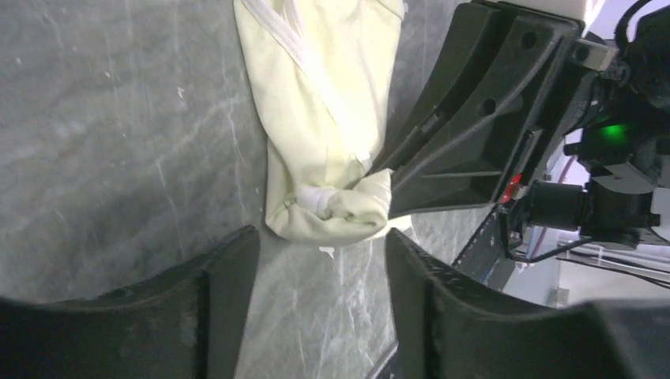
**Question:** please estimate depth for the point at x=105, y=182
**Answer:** 10.9 centimeters

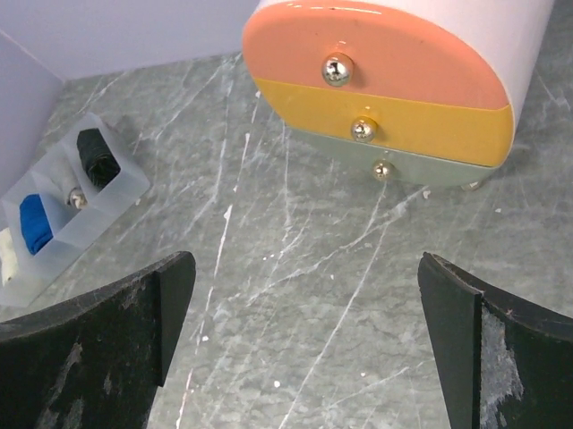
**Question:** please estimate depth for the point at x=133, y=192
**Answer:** 61.7 centimeters

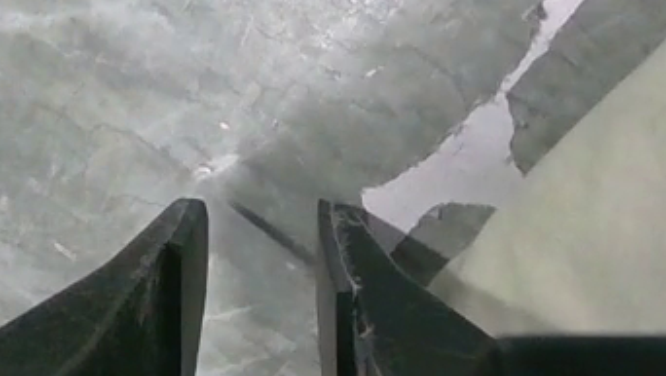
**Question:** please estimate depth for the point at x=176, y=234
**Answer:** 13.2 centimeters

